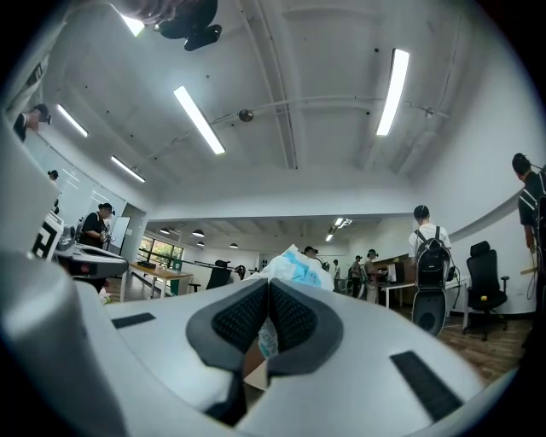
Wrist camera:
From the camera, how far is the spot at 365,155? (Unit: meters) 2.184 meters
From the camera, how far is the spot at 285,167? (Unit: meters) 3.029 meters
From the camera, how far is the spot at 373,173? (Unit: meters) 2.406 meters
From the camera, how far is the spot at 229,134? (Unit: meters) 2.423 meters
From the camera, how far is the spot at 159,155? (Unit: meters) 2.925 meters
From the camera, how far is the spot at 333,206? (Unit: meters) 2.375 meters
